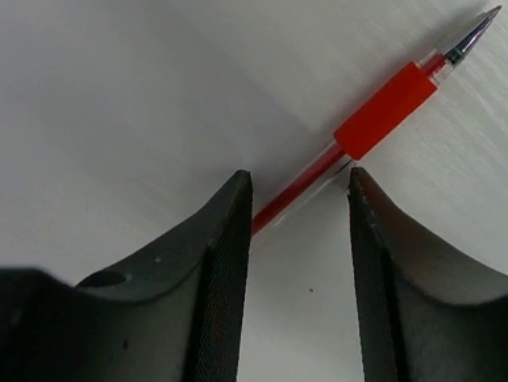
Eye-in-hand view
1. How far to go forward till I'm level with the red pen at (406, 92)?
1.1 centimeters
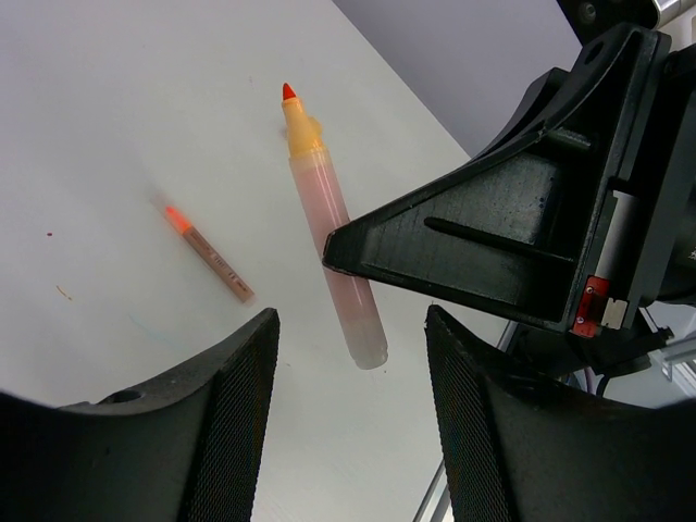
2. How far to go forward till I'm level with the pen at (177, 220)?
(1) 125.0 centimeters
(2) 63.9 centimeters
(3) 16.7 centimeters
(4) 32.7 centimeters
3
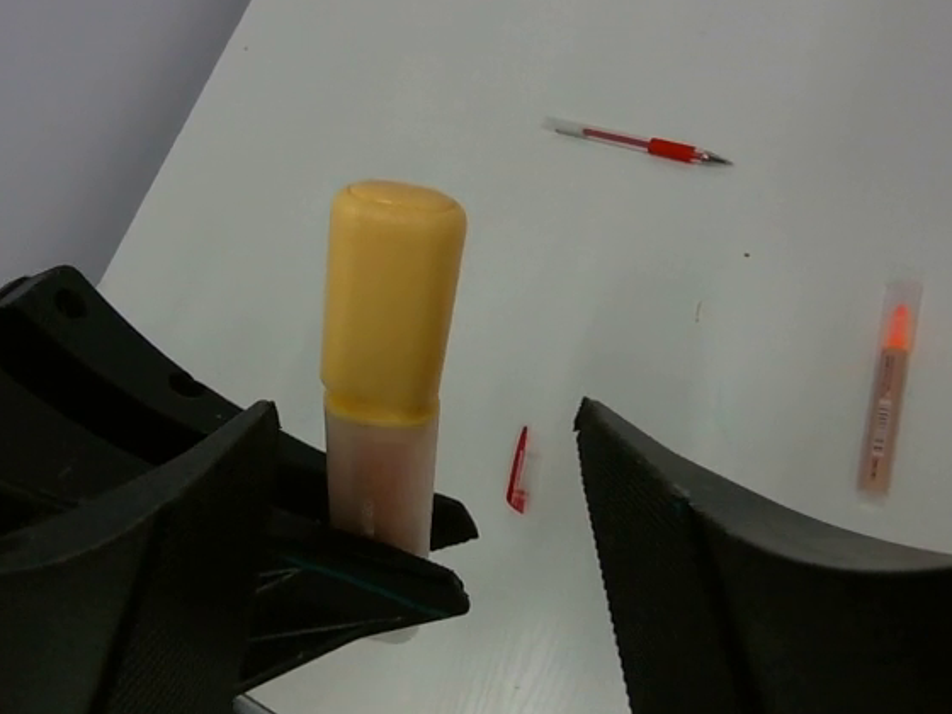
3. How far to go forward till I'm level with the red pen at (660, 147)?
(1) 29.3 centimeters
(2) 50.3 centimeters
1
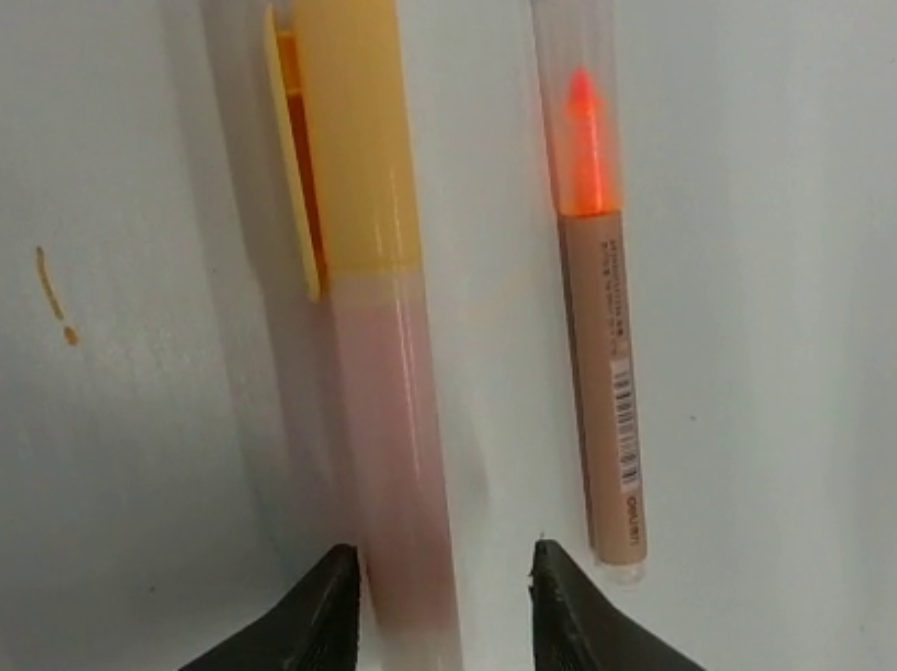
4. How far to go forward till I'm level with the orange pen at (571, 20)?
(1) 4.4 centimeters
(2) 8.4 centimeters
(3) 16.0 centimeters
2
